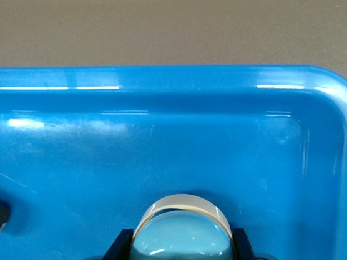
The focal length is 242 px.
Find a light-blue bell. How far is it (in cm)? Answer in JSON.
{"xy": [181, 249], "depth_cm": 11.6}
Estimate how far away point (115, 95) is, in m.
0.130
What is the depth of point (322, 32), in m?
0.144
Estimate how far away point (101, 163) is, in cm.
16.4
